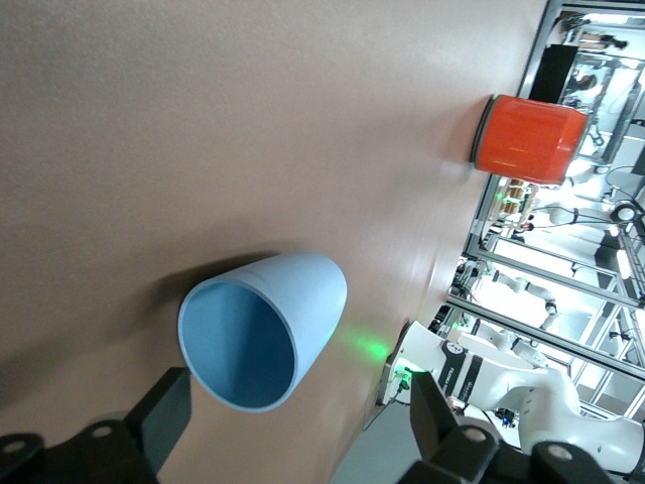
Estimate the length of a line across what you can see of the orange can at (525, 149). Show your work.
Actual span ≈ 17.3 cm
Edge pixels: (519, 177), (537, 101)
Span in pixels = √((537 - 519)² + (177 - 101)²) = 78 px
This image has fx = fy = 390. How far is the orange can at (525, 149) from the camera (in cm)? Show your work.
Distance = focal length · actual span / span in pixels = 390 · 17.3 / 78 = 86.5 cm
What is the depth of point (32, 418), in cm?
16.3
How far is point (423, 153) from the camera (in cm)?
56.4
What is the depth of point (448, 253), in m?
1.20
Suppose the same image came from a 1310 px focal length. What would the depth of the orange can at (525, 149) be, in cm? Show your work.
Distance = focal length · actual span / span in pixels = 1310 · 17.3 / 78 = 290.6 cm
